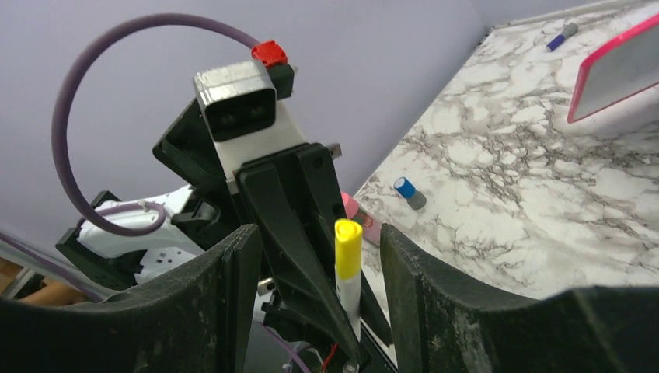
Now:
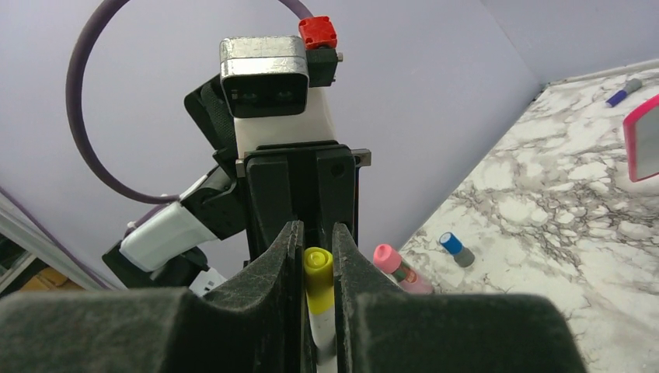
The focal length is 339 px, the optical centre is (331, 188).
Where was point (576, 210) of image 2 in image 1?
[518, 151]
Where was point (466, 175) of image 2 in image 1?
[416, 120]
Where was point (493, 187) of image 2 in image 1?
[442, 132]
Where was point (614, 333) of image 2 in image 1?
[547, 259]
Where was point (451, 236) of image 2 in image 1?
[405, 181]
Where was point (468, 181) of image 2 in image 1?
[418, 126]
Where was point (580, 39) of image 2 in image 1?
out of view
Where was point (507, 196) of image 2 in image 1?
[456, 140]
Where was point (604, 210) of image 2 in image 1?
[542, 150]
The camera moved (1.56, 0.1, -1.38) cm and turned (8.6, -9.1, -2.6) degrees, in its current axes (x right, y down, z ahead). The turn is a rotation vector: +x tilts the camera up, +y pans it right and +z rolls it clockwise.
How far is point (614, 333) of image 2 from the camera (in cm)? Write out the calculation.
Same point in image 1: (547, 259)
Lens distortion: small
Without the rotation = (547, 259) rotated by (-8.6, 9.1, 2.6) degrees = (641, 341)
Parallax in x = 641 - 614 = 27 px
Pixels from centre = 641 - 331 = 310 px
Depth = (focal length * move right - pixels from centre * move ahead) / parallax = (339 * 1.56 - 310 * (-1.38)) / 27 = (528.84 - (-427.8)) / 27 = 956.64 / 27 = 35.4 cm
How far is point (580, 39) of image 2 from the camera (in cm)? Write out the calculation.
Same point in image 1: out of view, so can't triangulate
Depth by eye ~ 69.6 cm
